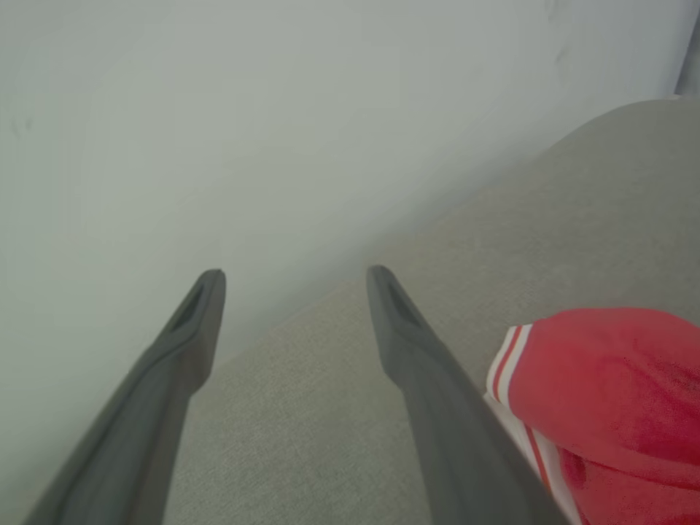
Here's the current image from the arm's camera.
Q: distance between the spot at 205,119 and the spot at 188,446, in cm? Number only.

31.5

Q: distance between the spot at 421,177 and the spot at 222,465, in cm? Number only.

46.1

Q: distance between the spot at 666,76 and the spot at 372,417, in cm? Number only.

101.3

